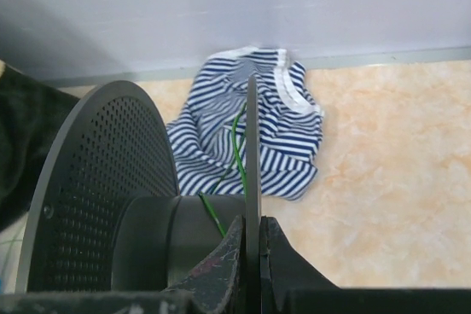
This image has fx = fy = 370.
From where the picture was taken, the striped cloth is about 0.48 meters away.
